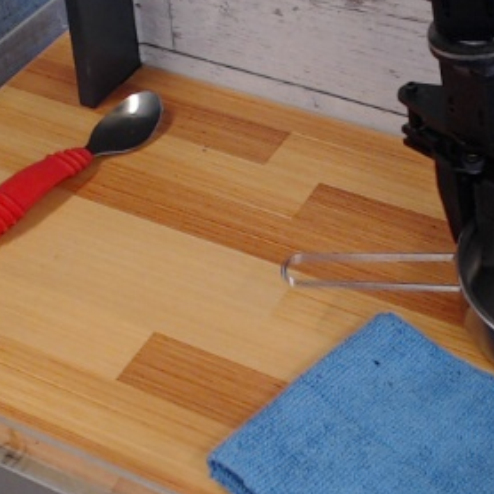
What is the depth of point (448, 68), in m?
0.42
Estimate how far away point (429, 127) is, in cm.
47.6
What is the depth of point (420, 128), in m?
0.48
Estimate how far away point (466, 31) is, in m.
0.40
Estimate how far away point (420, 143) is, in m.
0.48
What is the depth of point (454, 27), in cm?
40.1
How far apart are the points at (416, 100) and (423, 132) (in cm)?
1.8
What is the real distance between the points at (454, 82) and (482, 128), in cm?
2.1
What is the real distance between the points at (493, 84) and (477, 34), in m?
0.02
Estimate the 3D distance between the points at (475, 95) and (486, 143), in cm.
2.1
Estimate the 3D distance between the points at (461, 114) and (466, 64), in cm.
3.4
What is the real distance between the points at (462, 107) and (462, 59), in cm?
3.2
